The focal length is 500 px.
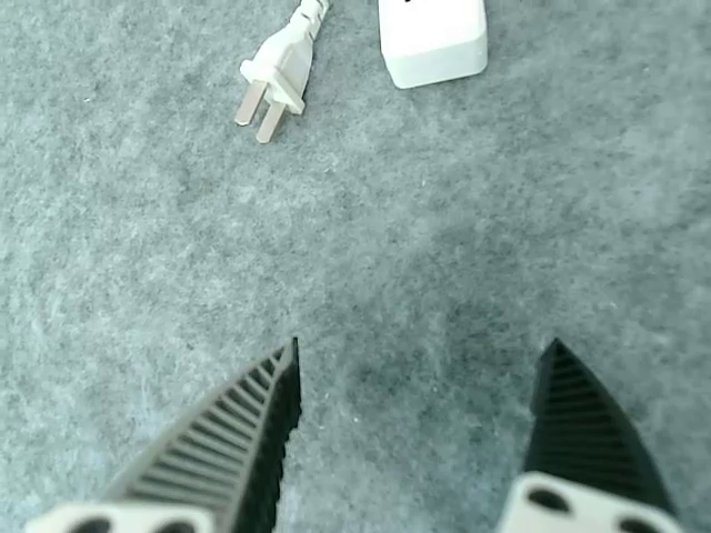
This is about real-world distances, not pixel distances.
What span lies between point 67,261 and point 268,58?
0.349 feet

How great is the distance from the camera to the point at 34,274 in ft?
0.633

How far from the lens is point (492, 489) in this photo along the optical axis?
5.48 inches

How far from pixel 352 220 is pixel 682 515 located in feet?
0.382

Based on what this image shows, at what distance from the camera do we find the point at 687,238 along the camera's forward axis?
131 millimetres

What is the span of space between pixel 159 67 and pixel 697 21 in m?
0.174

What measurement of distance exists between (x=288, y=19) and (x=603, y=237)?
0.406 feet

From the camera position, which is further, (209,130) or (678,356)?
(209,130)

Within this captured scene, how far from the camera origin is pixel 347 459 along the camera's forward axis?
0.151m

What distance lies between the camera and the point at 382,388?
0.491 ft

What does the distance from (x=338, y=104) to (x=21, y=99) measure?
0.139 metres

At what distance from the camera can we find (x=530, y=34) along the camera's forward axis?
149 mm

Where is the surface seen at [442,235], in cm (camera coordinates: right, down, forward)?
(2.9, -0.8, 14.9)

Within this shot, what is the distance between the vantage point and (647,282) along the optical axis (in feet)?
0.437

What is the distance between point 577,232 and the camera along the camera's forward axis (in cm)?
13.9

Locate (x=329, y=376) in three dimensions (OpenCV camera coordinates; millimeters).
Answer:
(-5, 35, 154)

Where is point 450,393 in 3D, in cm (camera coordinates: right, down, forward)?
(3.0, 3.7, 14.4)

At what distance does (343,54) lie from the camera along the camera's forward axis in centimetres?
16.6

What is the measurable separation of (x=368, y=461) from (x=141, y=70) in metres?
0.162

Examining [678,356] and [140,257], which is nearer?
[678,356]
